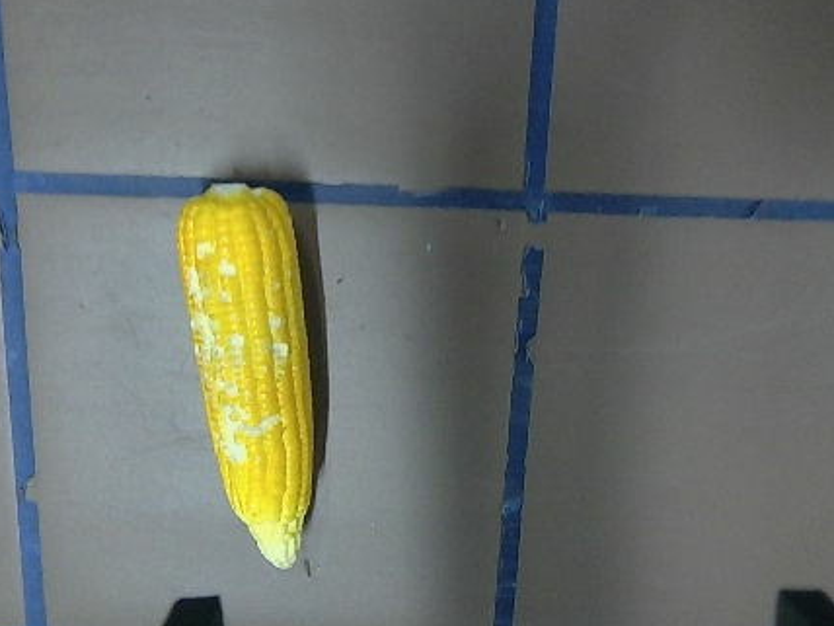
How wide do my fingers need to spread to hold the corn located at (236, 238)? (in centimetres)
4.7
